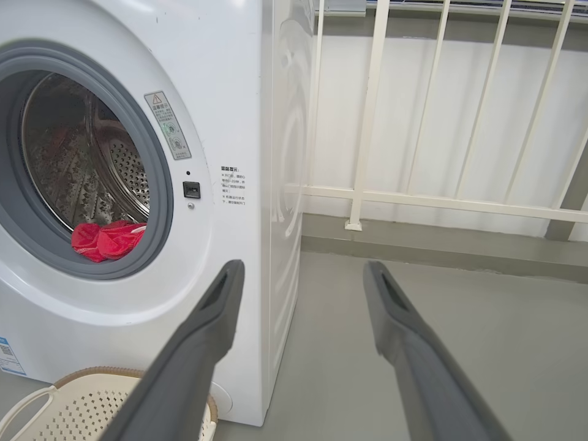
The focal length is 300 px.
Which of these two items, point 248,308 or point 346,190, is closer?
point 248,308

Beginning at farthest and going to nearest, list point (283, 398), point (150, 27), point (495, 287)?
point (495, 287), point (283, 398), point (150, 27)

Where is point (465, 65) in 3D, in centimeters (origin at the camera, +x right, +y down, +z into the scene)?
(59.5, -53.8, 102.7)

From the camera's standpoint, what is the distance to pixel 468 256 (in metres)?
1.07

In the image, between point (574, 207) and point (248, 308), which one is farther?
point (574, 207)

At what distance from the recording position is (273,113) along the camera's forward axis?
365 mm

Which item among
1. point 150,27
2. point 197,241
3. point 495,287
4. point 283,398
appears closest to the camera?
point 150,27

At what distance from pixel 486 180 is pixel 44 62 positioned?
1326 millimetres

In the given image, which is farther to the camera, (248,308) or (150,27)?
(248,308)

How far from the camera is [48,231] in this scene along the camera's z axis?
507mm

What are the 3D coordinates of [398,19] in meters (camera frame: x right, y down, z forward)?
(0.355, -0.687, 1.006)

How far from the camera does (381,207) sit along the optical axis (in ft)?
4.19

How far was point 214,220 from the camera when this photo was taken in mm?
382

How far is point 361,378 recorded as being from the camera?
649mm

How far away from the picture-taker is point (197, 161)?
0.37 m

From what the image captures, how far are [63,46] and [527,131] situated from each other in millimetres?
1337

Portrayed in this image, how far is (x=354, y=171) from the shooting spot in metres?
1.17

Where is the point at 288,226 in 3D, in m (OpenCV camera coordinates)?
(-0.011, 0.011, 0.548)

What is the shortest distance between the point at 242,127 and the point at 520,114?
3.859 feet

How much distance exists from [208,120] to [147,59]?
3.81 inches

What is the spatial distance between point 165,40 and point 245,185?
17.3 centimetres

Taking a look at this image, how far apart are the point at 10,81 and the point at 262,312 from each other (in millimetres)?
464

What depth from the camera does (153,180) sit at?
0.39m
